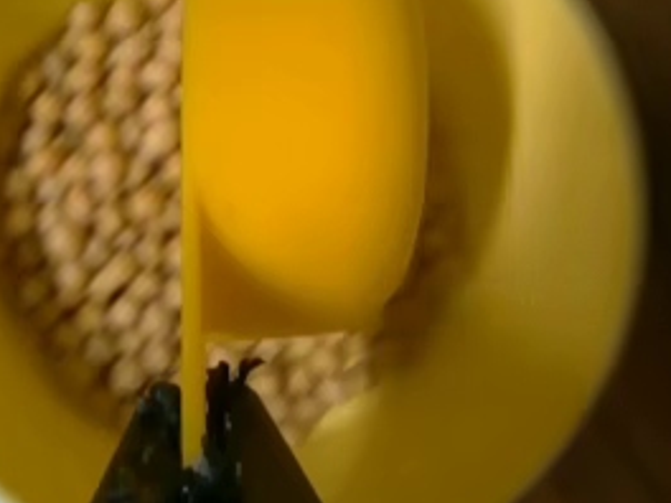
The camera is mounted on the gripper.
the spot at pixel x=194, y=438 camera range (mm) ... 84
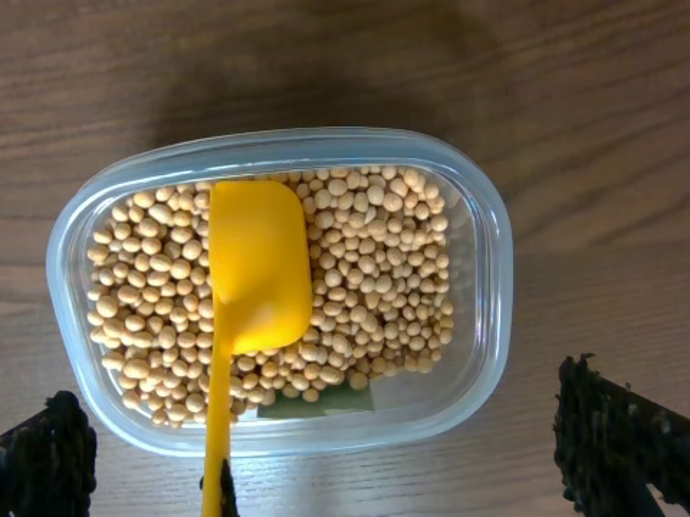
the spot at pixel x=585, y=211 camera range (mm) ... 235
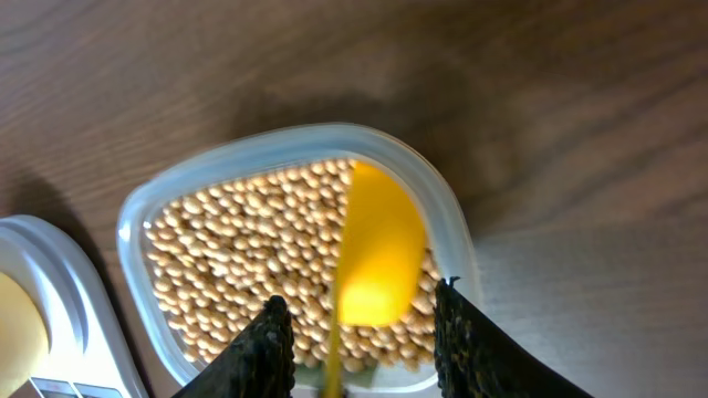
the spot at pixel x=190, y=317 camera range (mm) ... 178
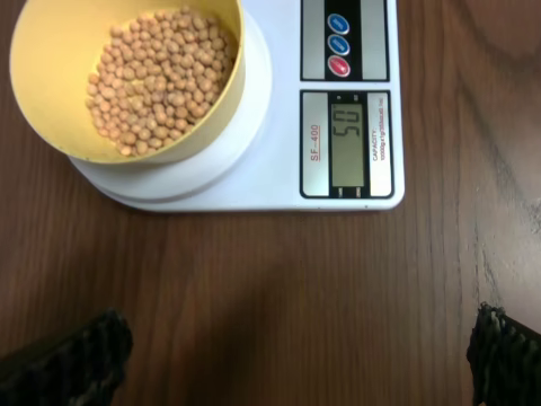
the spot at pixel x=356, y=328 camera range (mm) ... 207
